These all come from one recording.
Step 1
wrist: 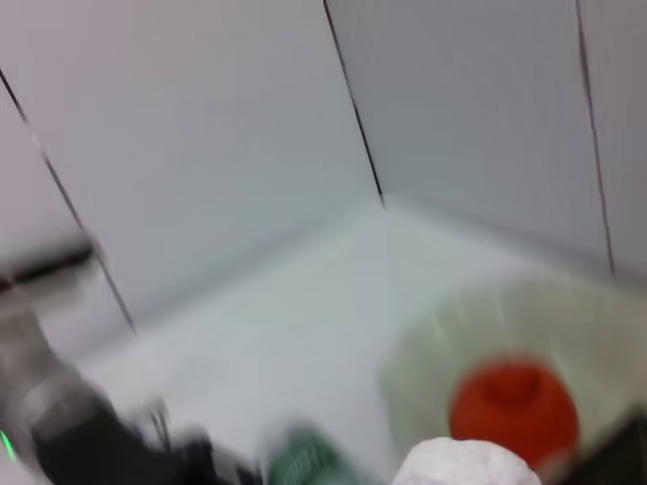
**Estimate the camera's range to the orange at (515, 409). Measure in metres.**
0.402 metres

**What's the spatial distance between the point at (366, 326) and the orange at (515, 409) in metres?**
0.244 metres

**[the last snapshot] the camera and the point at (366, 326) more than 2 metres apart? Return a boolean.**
false

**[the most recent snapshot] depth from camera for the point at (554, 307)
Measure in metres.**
0.506 metres

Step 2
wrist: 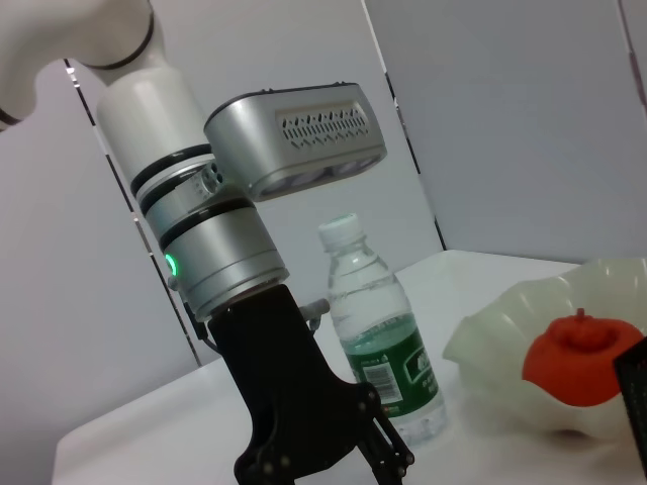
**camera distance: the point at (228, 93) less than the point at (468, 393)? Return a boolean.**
false

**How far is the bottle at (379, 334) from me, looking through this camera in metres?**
0.447 metres

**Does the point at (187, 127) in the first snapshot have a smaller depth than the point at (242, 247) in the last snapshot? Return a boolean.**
false

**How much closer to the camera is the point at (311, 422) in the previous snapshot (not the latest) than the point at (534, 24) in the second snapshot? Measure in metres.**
0.090 metres

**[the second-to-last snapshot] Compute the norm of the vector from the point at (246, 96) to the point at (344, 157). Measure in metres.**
0.173 metres

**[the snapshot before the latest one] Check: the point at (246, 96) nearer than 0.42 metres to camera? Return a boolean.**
false

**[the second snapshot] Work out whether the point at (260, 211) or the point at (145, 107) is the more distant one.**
the point at (260, 211)

